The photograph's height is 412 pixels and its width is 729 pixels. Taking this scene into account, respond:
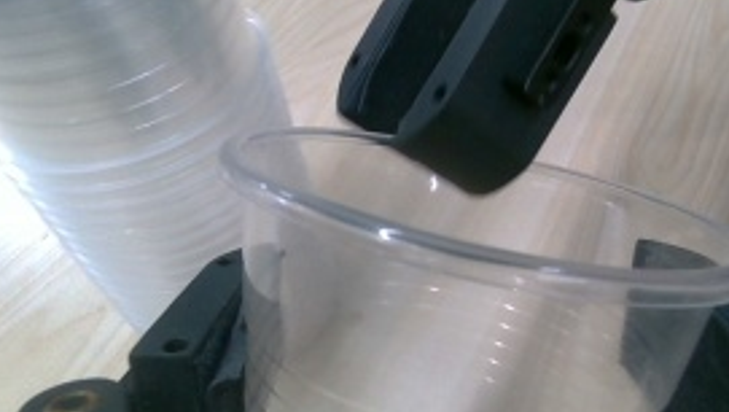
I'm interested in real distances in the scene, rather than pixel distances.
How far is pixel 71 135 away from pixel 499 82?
0.284 ft

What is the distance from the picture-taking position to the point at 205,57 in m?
0.129

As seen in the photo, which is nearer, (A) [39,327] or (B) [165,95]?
(B) [165,95]

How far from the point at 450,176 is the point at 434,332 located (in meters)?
0.046

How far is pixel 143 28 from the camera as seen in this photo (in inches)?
4.61

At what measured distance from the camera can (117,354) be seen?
20.2 cm

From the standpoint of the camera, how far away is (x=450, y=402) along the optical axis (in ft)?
0.204

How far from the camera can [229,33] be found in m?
0.135

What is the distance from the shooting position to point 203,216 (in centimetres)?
14.2

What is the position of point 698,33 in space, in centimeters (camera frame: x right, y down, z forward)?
(16.9, -8.7, 29.1)

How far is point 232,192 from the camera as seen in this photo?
0.142 m

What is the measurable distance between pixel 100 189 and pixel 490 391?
102 mm

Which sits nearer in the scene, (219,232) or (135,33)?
(135,33)

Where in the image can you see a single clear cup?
[474, 394]

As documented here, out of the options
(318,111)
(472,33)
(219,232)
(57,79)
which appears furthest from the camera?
(318,111)

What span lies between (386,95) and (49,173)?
74 millimetres

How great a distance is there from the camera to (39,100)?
0.390ft

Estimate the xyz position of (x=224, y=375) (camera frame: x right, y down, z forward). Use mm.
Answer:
(-17, 21, 72)
